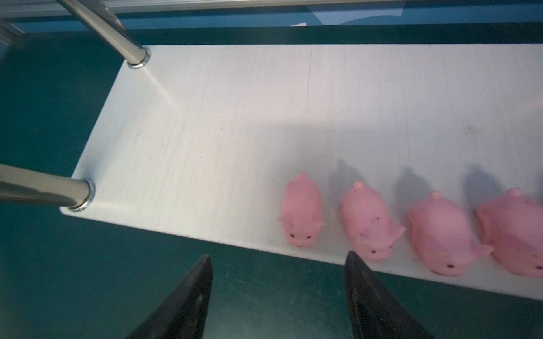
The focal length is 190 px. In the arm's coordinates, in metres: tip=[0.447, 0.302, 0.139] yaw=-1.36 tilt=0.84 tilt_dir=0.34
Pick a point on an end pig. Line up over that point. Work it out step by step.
End pig: at (301, 211)
Spot straight below the gripper: (281, 253)
Offset right in the image ≈ 0.017 m
Offset up in the image ≈ 0.028 m
Image right, in the arm's axes = (cos(yaw), sin(yaw)) = (cos(-1.36), sin(-1.36)) = (0.209, -0.978)
Image up, in the arm's axes = (-sin(yaw), cos(yaw)) = (0.978, 0.209)
Move = offset right × image right + offset up × image up = 0.017 × (0.209, -0.978) + 0.028 × (0.978, 0.209) = (0.031, -0.011) m
Target = tip + move = (0.447, 0.302) + (0.031, -0.011) = (0.478, 0.291) m
Distance to move = √(0.031² + (-0.011)²) = 0.033 m
Lined up before the move (within 0.02 m)? 0.033 ≥ 0.02, so no
